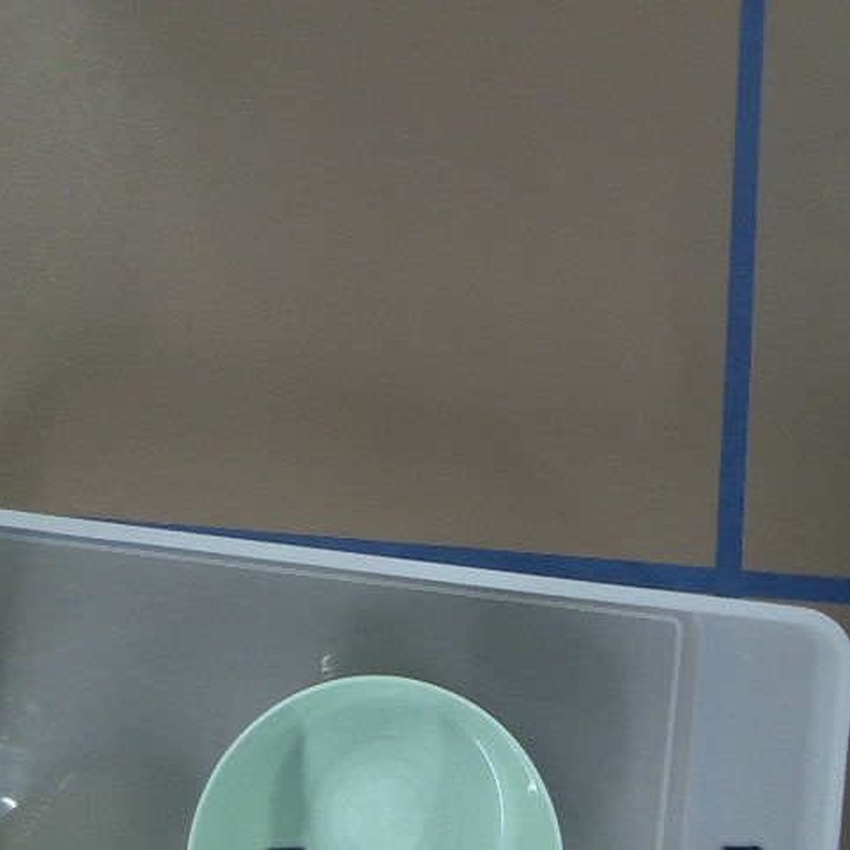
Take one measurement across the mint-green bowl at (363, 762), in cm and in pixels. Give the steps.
Actual size ≈ 10.0 cm
Edge pixels: (220, 763), (530, 763)
Size in pixels = 530 − 220 = 310 px
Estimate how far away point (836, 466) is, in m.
0.318
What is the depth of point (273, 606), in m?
0.310
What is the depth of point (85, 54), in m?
0.330
